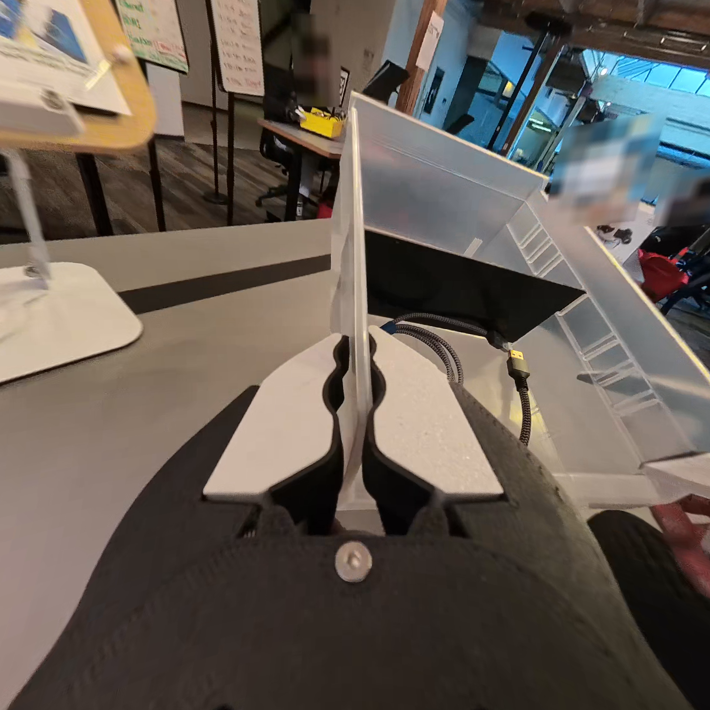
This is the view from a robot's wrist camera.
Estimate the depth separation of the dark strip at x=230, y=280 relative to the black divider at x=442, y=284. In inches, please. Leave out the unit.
7.1
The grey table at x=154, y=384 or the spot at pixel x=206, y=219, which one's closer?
grey table at x=154, y=384
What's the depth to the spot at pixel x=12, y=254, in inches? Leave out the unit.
13.1
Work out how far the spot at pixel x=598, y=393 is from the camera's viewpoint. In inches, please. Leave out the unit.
8.4
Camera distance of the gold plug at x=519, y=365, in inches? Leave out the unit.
9.6
